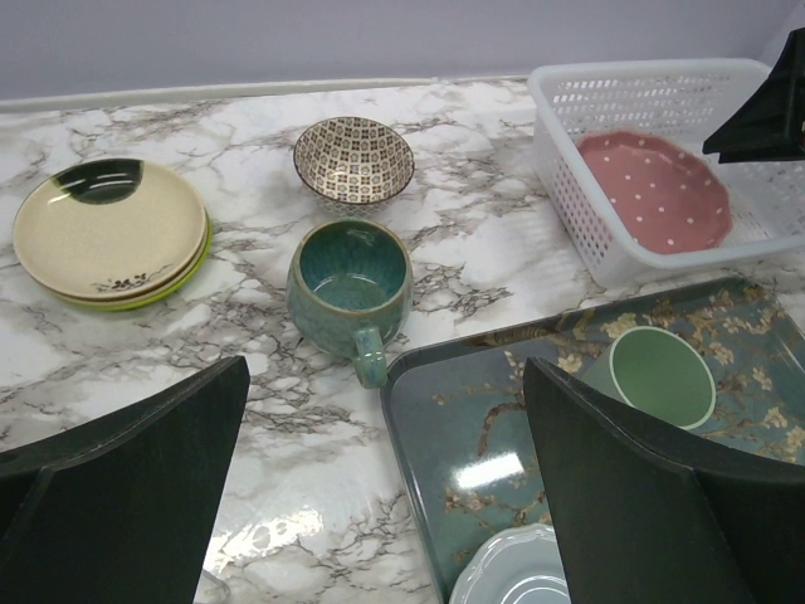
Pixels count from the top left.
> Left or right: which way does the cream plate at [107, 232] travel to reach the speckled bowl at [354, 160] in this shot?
right
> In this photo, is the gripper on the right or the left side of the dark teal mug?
right
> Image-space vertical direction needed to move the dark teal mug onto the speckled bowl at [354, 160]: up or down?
up
